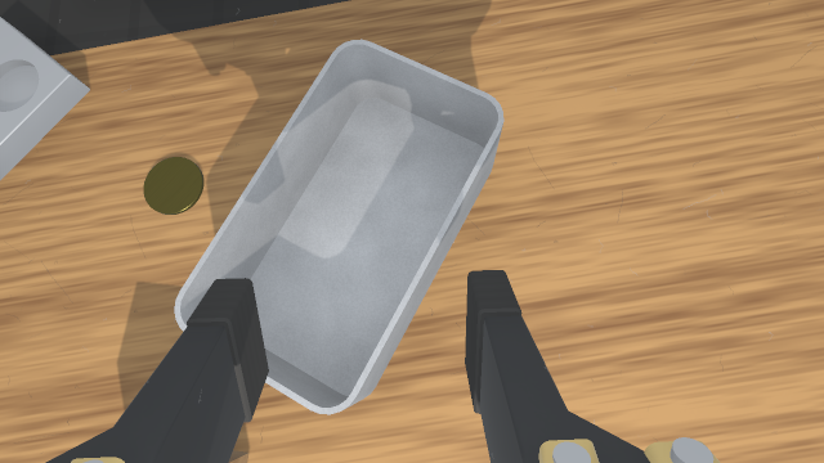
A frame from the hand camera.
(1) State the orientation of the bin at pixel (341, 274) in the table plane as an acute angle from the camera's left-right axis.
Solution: about 61 degrees
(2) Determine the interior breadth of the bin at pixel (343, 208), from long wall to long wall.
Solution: about 6.1 cm
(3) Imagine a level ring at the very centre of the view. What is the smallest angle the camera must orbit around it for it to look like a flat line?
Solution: about 75 degrees
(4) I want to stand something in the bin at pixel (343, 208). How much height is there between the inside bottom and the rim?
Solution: about 3.7 cm
